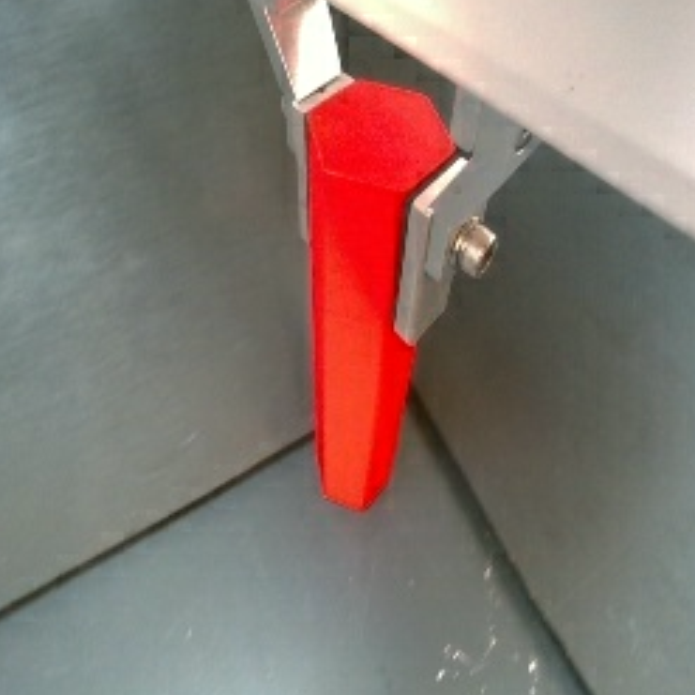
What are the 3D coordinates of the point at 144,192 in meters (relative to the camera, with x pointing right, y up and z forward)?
(-0.095, 0.055, 0.206)

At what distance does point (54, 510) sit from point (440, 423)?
0.193 metres

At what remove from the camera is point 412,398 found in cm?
25.9

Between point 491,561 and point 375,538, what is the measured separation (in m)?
0.057

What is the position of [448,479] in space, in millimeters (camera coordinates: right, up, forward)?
(54, -53, 237)

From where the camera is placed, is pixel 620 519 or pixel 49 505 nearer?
pixel 620 519

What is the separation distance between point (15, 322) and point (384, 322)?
0.547 ft

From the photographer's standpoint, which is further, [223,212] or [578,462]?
[223,212]

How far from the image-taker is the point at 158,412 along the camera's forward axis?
21.5 cm

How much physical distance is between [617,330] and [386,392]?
10.7 centimetres

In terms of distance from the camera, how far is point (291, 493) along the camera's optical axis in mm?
233

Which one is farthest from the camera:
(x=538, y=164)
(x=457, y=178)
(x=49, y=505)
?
(x=538, y=164)

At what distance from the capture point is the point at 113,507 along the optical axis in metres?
0.211

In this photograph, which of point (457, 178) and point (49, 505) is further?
point (49, 505)

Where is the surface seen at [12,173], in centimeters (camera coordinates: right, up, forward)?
(-14.5, 5.7, 18.8)

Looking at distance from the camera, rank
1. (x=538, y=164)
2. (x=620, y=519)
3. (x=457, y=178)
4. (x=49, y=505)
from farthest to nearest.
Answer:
(x=538, y=164), (x=49, y=505), (x=620, y=519), (x=457, y=178)

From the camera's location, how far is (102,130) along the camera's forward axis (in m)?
0.198

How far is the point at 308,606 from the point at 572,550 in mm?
120

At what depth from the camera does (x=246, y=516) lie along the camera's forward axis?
22.7cm

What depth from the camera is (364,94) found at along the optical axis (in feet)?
0.426

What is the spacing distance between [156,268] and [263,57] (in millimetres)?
95

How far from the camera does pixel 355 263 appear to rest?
130mm

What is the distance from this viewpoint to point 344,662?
0.633ft
